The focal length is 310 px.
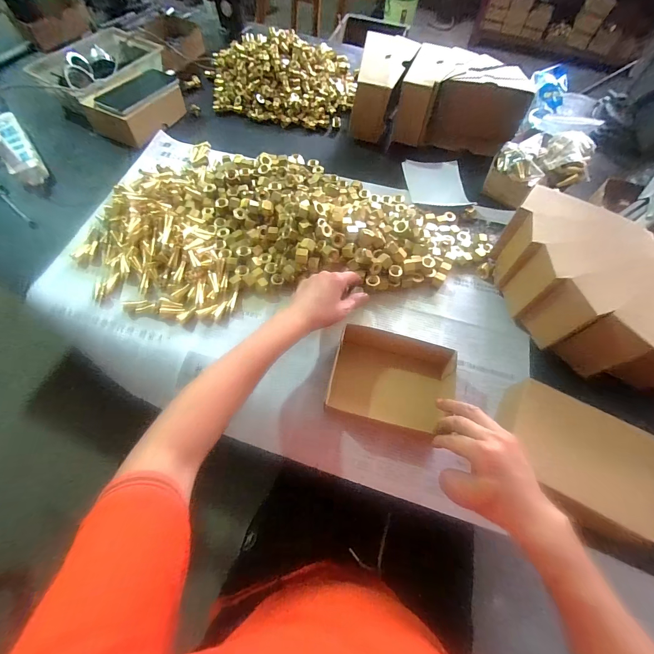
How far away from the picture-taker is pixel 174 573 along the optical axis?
231 mm

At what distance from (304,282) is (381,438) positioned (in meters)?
0.240

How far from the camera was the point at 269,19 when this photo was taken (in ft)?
6.863

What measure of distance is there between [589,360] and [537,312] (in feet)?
0.285

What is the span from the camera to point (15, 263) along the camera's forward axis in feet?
1.822

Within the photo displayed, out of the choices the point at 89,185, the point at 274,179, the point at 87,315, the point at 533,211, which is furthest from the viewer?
the point at 89,185

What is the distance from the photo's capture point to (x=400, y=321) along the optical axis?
49.7 cm

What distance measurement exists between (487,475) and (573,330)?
0.239 meters

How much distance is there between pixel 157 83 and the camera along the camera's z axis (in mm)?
691

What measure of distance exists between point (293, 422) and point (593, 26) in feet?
8.954

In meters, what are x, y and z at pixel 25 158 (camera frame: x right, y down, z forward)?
(-0.577, -0.322, 0.601)

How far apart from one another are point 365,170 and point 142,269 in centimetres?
50.2

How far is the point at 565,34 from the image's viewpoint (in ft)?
6.092

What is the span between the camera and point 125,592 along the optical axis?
8.09 inches

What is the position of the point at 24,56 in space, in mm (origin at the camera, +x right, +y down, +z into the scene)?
(-773, -692, 803)

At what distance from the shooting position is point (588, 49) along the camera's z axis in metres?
1.805

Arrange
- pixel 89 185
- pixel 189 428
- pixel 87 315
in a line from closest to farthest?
pixel 189 428 < pixel 87 315 < pixel 89 185

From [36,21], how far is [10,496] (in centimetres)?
113.1

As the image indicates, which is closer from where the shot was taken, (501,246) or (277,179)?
(501,246)

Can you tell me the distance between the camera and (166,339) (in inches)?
18.73

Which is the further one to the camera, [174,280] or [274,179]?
[274,179]

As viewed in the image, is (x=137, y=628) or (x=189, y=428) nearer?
(x=137, y=628)

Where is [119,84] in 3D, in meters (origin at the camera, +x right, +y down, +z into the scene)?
(-0.435, -0.508, 0.659)
